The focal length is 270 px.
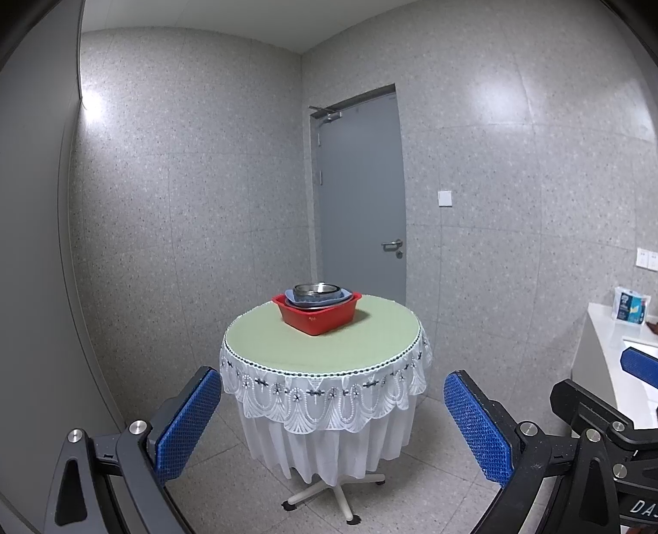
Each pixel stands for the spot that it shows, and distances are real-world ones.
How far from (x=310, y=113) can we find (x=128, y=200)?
1.39 meters

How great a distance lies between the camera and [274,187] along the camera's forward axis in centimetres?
179.0

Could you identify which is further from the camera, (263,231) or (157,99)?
(263,231)

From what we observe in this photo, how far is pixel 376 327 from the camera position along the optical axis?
685 mm

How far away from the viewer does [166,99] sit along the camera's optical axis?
1.15m

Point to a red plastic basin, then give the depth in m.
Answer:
(317, 316), 0.648 m

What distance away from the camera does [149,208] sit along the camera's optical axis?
3.987 feet

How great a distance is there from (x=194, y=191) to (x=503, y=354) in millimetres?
1956

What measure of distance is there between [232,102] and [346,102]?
763mm

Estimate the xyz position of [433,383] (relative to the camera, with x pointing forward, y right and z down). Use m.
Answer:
(1.499, 0.664, 0.729)

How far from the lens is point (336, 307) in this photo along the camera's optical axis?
2.200 ft

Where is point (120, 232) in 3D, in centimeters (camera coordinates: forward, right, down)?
(110.7, -111.0, -20.7)

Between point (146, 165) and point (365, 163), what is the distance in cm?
132.6

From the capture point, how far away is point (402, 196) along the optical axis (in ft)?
4.90

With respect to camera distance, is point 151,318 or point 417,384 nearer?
point 417,384

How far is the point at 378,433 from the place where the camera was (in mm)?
513

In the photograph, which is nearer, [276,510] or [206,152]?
[276,510]

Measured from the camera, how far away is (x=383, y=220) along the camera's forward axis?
1620mm

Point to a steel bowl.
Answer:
(317, 290)

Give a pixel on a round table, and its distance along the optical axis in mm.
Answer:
(322, 341), 620 mm
